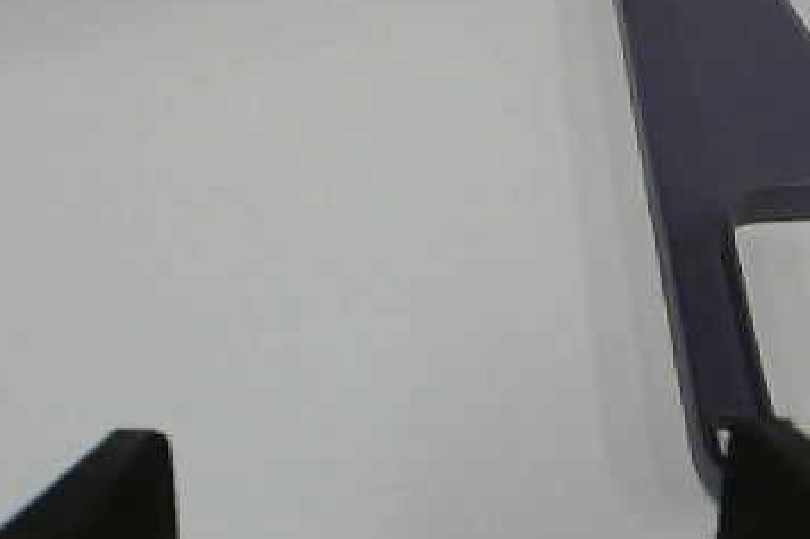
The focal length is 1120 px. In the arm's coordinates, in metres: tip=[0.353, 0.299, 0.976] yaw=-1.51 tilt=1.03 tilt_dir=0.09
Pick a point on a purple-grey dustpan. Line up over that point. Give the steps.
Purple-grey dustpan: pixel (742, 103)
Going straight down, the gripper lands: below the image
Error right in the image ≈ 0.136 m
Error up in the image ≈ 0.312 m
Image right, in the arm's axes = (cos(yaw), sin(yaw)) = (cos(-1.51), sin(-1.51)) = (0.061, -0.998)
Image up, in the arm's axes = (-sin(yaw), cos(yaw)) = (0.998, 0.061)
Move = error right × image right + error up × image up = 0.136 × (0.061, -0.998) + 0.312 × (0.998, 0.061) = (0.320, -0.117) m
Target = tip + move = (0.353, 0.299) + (0.320, -0.117) = (0.673, 0.182) m
Distance to move = √(0.320² + (-0.117)²) = 0.341 m
Lined up already (within 0.02 m)? 0.341 ≥ 0.02, so no
